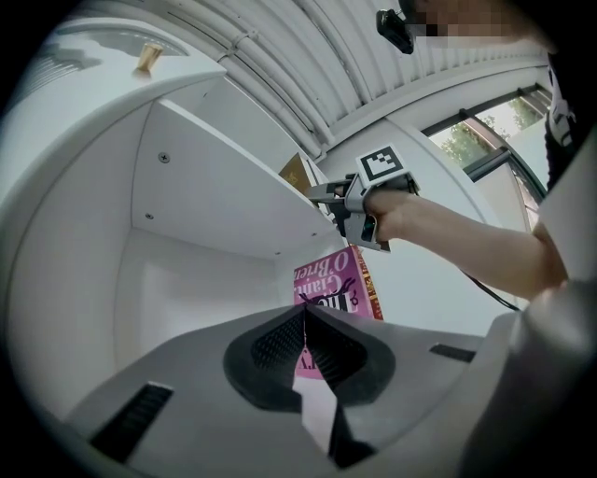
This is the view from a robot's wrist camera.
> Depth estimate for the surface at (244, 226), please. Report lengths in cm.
25.8
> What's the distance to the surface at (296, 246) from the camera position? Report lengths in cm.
38.1
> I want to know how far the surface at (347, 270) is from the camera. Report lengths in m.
0.265
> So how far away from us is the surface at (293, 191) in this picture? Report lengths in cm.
21.1
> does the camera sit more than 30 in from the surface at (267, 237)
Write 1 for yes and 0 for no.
0
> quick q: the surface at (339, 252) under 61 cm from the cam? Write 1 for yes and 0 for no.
1
